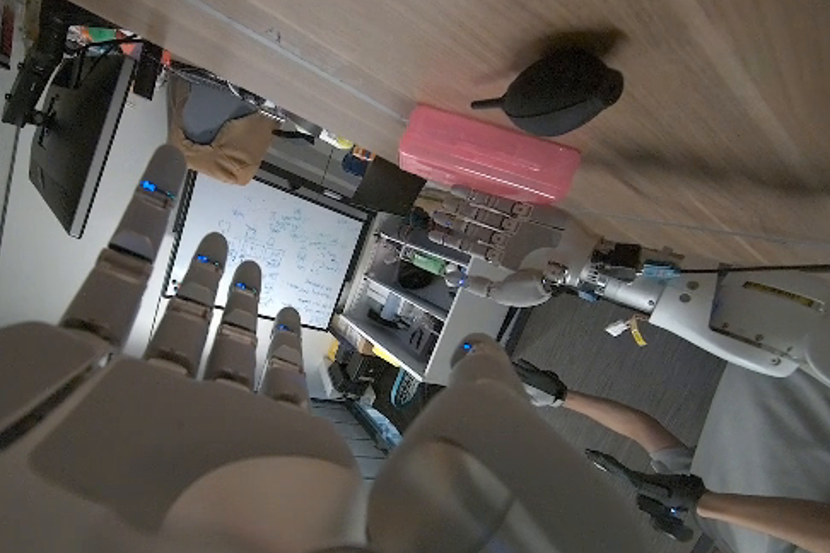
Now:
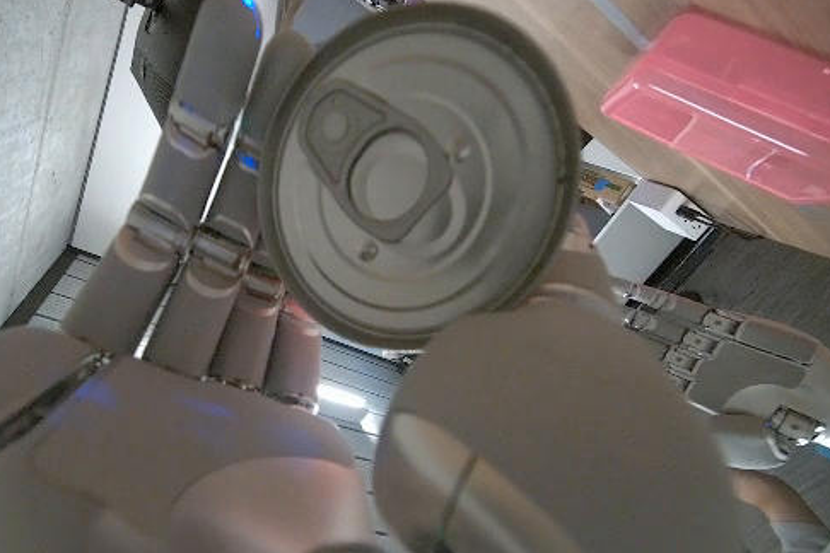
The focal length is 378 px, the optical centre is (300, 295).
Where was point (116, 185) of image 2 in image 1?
[27, 287]
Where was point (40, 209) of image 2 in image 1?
out of view
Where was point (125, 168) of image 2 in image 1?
[35, 268]
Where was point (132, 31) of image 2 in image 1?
[26, 148]
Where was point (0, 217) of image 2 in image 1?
out of view
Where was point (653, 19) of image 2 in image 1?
[404, 109]
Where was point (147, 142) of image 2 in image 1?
[57, 239]
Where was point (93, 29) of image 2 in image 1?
out of view
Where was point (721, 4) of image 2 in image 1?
[426, 101]
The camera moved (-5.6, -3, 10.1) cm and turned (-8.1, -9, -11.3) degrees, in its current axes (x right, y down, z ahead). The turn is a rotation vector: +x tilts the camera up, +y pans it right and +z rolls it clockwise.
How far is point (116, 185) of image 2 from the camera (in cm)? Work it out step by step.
Match in image 1: (27, 287)
Lens distortion: small
Corrected for the turn = (27, 287) rotated by (8.1, 9, 11.3) degrees = (115, 192)
Parallax in y = 192 − 185 = 7 px, too small to triangulate
Depth ≈ 232.7 cm
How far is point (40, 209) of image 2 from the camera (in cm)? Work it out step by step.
Match in image 1: out of view, so can't triangulate
Depth ≈ 169.1 cm
